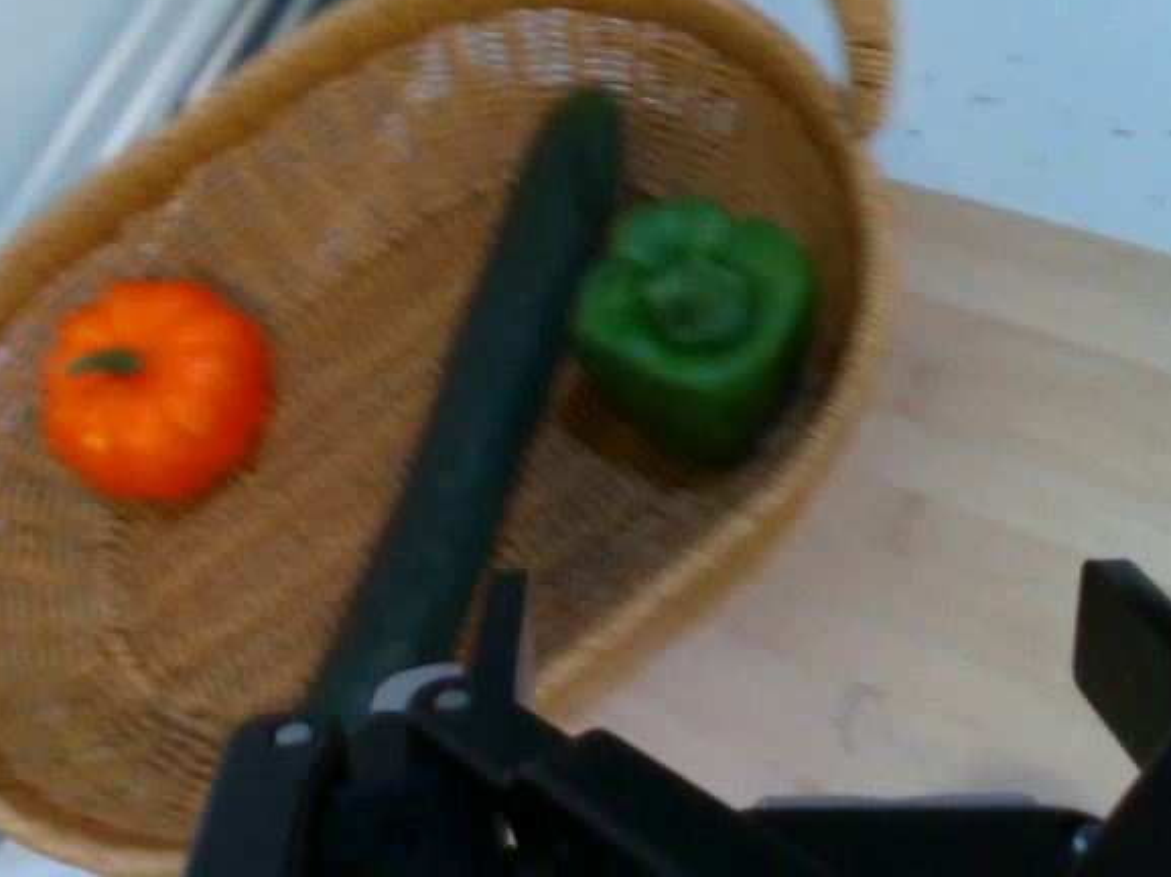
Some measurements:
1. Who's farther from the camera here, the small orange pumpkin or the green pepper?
That's the small orange pumpkin.
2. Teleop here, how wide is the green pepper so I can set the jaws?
Something like 7.5 centimeters.
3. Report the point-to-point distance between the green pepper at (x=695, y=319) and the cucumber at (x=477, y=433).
Just about 8.2 centimeters.
